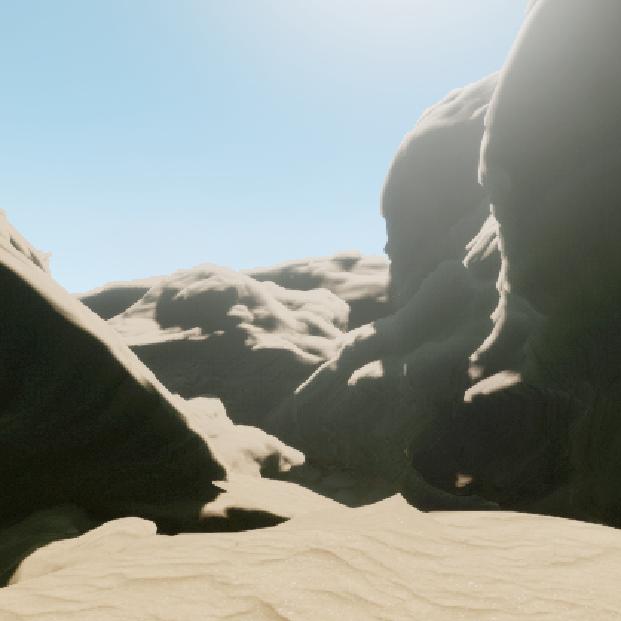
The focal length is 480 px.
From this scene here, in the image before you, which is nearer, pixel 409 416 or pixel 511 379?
pixel 511 379

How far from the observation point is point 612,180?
2205 cm

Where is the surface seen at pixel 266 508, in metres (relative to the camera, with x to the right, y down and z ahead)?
(-1.33, 5.90, 13.83)

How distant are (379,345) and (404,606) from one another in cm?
5731

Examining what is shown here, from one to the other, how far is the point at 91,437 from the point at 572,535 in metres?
10.2

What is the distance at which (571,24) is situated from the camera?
23348 millimetres

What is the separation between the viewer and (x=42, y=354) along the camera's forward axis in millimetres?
9399

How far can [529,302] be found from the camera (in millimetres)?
27509

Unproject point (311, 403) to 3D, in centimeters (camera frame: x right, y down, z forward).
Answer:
(-7, 1177, 5939)

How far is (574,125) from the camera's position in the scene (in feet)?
81.8

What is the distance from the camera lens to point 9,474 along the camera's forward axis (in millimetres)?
10927

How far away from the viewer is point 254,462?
134 ft

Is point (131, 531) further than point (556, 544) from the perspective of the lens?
Yes

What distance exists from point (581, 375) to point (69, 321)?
2332 cm

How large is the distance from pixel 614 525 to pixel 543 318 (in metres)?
12.8

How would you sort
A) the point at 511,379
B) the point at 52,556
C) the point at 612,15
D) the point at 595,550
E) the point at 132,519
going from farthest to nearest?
1. the point at 511,379
2. the point at 612,15
3. the point at 132,519
4. the point at 52,556
5. the point at 595,550

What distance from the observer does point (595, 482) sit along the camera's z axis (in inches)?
821

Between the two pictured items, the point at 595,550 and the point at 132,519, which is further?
the point at 132,519

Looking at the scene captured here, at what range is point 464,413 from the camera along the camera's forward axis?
37419 millimetres

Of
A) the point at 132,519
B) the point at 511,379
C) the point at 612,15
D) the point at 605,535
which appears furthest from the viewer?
the point at 511,379

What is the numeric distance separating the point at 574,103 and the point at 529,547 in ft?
86.7

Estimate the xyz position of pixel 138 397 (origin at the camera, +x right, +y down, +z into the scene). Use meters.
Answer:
(-4.11, 2.09, 11.05)

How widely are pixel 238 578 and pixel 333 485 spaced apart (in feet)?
172
